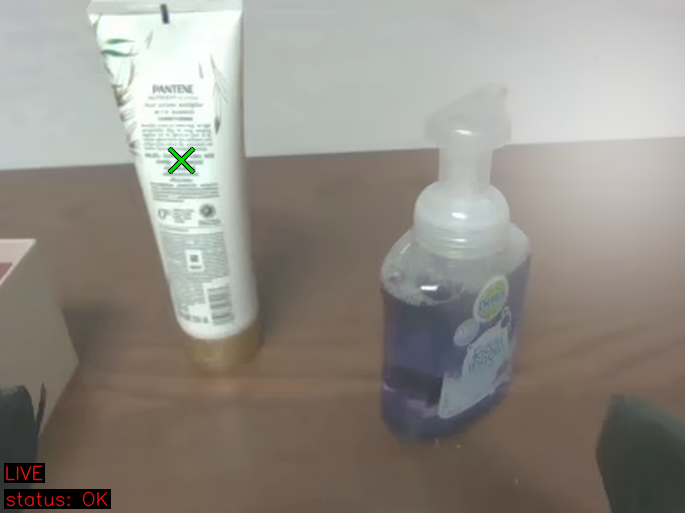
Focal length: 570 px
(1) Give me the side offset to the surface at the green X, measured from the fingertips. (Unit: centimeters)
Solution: 7 centimeters left
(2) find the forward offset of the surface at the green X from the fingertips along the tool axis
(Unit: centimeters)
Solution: 20 centimeters
